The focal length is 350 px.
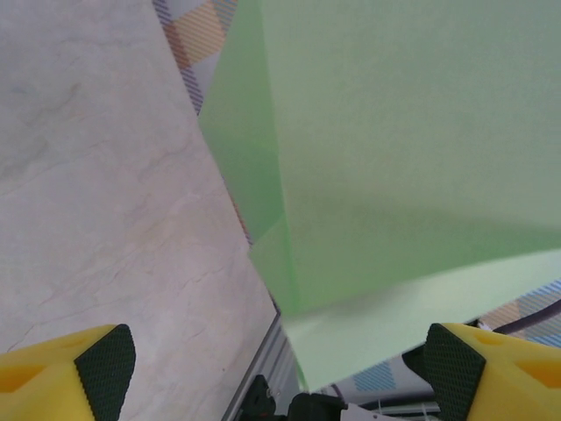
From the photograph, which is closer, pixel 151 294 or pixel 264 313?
pixel 151 294

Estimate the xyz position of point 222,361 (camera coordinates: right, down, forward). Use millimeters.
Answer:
(-77, 217, 495)

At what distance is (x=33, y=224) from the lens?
306 millimetres

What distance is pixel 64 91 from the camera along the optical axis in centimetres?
37.4

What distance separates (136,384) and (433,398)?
2.103 feet

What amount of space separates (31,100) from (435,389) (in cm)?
40.7

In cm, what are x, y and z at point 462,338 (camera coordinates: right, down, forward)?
(4.2, 2.9, 7.7)

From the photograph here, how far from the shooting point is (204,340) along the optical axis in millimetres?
474

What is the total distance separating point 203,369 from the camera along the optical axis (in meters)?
0.456

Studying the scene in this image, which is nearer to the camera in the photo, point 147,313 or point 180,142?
point 147,313

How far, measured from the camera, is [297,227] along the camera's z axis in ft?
0.361

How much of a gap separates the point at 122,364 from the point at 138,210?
0.367 m

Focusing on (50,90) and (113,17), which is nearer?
(50,90)

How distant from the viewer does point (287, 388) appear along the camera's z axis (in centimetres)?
64.2

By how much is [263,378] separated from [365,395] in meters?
0.336

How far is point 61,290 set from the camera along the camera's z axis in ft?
1.026

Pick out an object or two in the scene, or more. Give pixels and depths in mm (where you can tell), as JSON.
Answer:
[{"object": "table", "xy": [105, 219], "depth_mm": 379}, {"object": "green paper", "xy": [394, 158]}]

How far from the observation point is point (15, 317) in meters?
0.273
